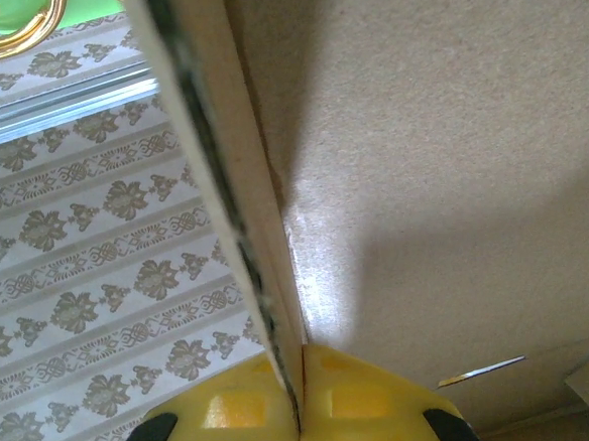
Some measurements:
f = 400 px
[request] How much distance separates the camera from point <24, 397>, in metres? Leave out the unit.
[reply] 0.606
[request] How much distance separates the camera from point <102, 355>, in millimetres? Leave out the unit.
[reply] 627
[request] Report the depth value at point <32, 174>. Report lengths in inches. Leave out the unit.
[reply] 24.9
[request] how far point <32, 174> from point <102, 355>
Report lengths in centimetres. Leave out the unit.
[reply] 31.5
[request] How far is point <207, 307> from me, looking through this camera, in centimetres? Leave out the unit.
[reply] 65.5
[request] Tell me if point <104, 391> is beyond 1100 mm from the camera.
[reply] nope
